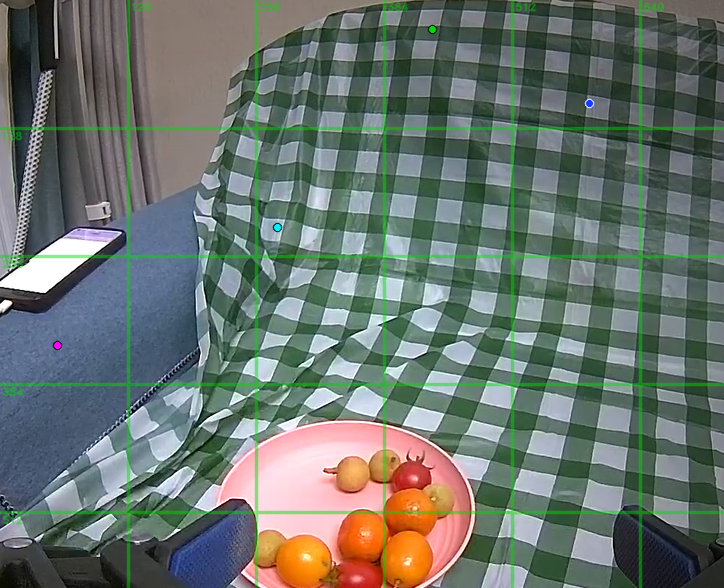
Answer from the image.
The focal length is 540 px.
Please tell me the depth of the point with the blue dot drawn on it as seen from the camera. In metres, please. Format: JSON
{"answer_m": 0.671}

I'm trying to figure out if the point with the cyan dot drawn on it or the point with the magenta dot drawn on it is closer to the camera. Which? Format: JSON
{"answer": "point with the magenta dot drawn on it"}

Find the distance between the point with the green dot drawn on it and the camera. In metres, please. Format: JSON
{"answer_m": 0.732}

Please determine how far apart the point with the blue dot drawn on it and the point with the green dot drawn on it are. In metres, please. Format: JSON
{"answer_m": 0.247}

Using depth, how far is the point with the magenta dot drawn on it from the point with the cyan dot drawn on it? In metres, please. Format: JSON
{"answer_m": 0.365}

